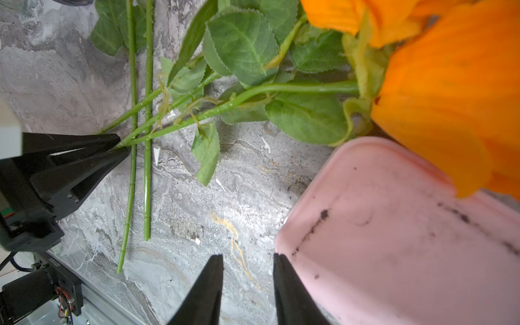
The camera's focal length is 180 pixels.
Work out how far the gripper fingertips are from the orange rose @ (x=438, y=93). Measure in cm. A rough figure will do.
I'd put it at 10cm.
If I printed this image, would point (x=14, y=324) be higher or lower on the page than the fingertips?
In the image, point (x=14, y=324) appears lower than the fingertips.
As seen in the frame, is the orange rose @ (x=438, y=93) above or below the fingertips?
The orange rose @ (x=438, y=93) appears above the fingertips in the frame.
